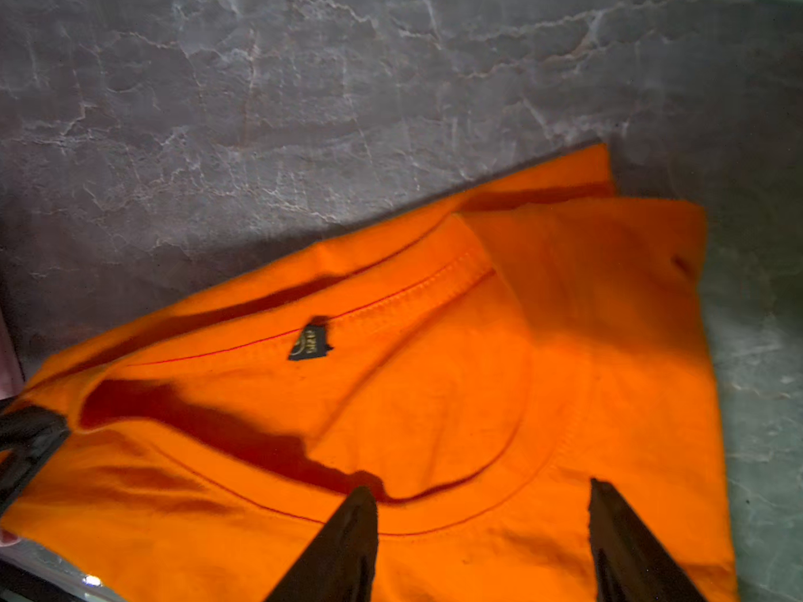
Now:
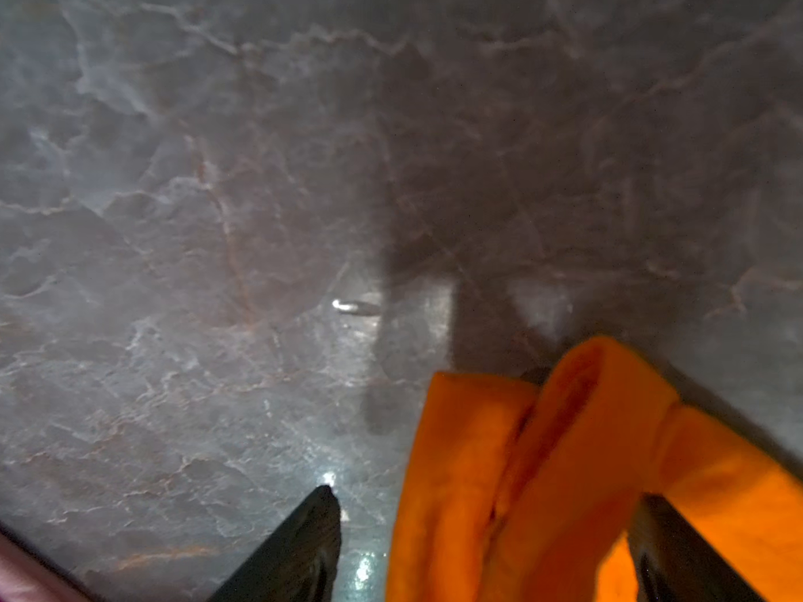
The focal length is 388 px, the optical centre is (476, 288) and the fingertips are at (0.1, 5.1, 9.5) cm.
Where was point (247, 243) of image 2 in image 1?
[259, 96]
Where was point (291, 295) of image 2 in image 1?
[271, 135]
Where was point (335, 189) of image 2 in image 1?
[315, 80]
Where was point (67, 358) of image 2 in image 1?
[120, 140]
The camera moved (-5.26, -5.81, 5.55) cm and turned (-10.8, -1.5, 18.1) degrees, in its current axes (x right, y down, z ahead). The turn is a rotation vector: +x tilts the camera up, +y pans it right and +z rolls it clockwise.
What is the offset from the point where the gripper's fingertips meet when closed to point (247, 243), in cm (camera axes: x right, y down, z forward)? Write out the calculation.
Same point in image 1: (259, 96)
Lens distortion: small, but non-square pixels can throw off triangulation
Estimated depth: about 8.5 cm
Right of the camera = (x - centre x) * depth / focal length = (247 - 476) * 8.5 / 388 = -5.0 cm
Down from the camera = (y - centre y) * depth / focal length = (243 - 288) * 8.5 / 388 = -1.0 cm
Offset = (right, down, depth) - fingertips = (-5.0, -1.0, 8.5) - (0.1, 5.1, 9.5) = (-5.1, -6.1, -1.0) cm
Between the fingers? no
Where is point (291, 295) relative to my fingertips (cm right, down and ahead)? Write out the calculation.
Same point in image 1: (271, 135)
Lens distortion: small, but non-square pixels can throw off triangulation
Estimated depth: about 9.0 cm
Right of the camera = (x - centre x) * depth / focal length = (291 - 476) * 9.0 / 388 = -4.3 cm
Down from the camera = (y - centre y) * depth / focal length = (295 - 288) * 9.0 / 388 = 0.2 cm
Offset = (right, down, depth) - fingertips = (-4.3, 0.2, 9.0) - (0.1, 5.1, 9.5) = (-4.4, -4.9, -0.5) cm
Between the fingers? no
